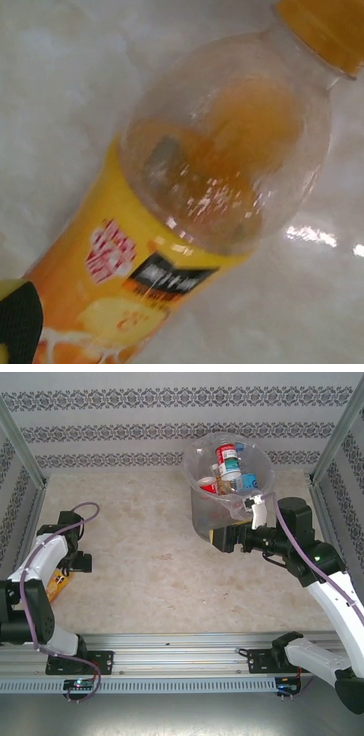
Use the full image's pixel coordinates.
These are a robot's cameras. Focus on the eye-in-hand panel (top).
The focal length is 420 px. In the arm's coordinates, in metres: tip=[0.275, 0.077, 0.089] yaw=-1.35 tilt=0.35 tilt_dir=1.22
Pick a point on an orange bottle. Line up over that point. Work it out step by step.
Orange bottle: pixel (218, 170)
Where the gripper would land: (302, 192)
Offset right in the image: about -0.020 m
Offset up in the image: about 0.020 m
Image right, in the arm's axes = (cos(yaw), sin(yaw)) = (cos(-1.35), sin(-1.35)) = (0.219, -0.976)
Image up, in the arm's axes = (-sin(yaw), cos(yaw)) = (0.976, 0.219)
Move = offset right * image right + offset up * image up = -0.020 * (0.219, -0.976) + 0.020 * (0.976, 0.219) = (0.015, 0.024) m
Goal = tip + move = (0.275, 0.077) + (0.015, 0.024) = (0.290, 0.101) m
Length of the move = sqrt(0.015^2 + 0.024^2) = 0.028 m
Already lined up (within 0.02 m)? 0.028 >= 0.02, so no
